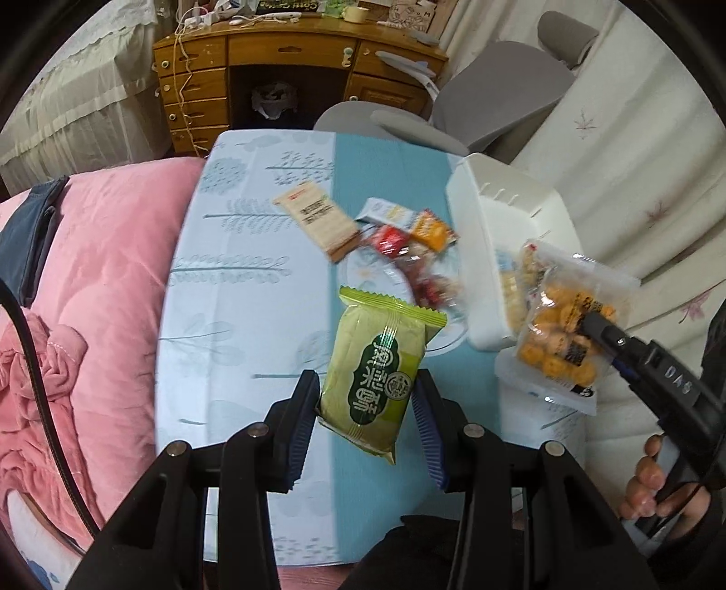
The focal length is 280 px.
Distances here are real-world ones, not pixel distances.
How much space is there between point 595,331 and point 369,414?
0.182 m

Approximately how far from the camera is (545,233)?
475 mm

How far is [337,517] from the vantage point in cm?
25.1

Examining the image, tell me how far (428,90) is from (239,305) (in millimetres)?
1054

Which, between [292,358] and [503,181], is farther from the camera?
[503,181]

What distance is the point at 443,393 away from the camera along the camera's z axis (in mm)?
331

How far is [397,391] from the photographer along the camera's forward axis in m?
0.102

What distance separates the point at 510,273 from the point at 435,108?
838 millimetres

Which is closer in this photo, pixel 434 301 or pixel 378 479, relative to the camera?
pixel 378 479

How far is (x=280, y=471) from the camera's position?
6.6 centimetres

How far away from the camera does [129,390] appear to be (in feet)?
1.152

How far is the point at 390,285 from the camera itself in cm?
36.5

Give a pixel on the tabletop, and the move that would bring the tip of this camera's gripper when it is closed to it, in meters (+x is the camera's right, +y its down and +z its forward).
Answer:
(236, 318), offset (-0.147, -0.023, 0.175)

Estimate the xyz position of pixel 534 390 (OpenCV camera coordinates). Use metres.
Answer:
(0.140, 0.067, 0.189)

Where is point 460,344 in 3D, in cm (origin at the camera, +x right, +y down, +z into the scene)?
(13.4, 5.0, 36.0)

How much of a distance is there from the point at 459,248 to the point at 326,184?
0.229 meters

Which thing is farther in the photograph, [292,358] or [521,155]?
[521,155]

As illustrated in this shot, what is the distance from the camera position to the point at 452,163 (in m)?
0.503
